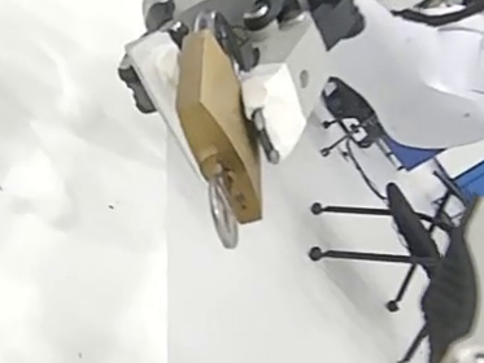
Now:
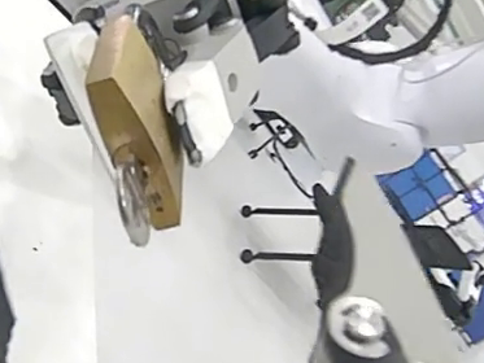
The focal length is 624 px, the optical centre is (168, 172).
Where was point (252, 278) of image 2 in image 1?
[320, 275]
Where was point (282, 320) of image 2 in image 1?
[349, 319]
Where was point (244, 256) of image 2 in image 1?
[313, 253]
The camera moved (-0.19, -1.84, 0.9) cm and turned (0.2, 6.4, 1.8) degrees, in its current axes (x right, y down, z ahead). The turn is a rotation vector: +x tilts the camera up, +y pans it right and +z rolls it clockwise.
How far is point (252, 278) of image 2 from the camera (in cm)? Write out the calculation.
In image 1: (320, 275)
Lens distortion: small
Corrected for the turn = (320, 275) rotated by (-0.2, -6.4, -1.8) degrees = (251, 271)
Parallax in y = 271 - 278 = -7 px, too small to triangulate
Depth ≈ 278.6 cm
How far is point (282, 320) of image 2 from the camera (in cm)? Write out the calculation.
In image 1: (349, 319)
Lens distortion: small
Corrected for the turn = (349, 319) rotated by (-0.2, -6.4, -1.8) degrees = (280, 313)
Parallax in y = 313 - 320 = -7 px, too small to triangulate
Depth ≈ 278.1 cm
